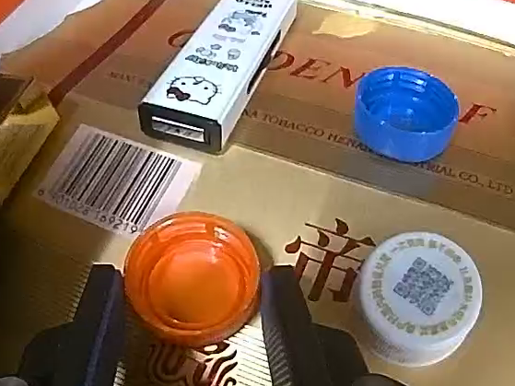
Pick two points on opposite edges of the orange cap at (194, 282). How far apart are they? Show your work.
Real span ~ 3.2 cm
Endpoints: (172, 214), (215, 342)
Span in the image = sqrt((215 - 172)**2 + (342 - 214)**2) = 135 px
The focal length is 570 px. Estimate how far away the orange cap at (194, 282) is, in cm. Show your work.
Depth = focal length * real span / span in the image = 570 * 3.2 / 135 = 13.5 cm
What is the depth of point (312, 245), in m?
0.139
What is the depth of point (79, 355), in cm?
8.8
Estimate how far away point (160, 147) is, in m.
0.164
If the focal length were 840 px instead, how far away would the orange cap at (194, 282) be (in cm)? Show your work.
Depth = focal length * real span / span in the image = 840 * 3.2 / 135 = 19.9 cm
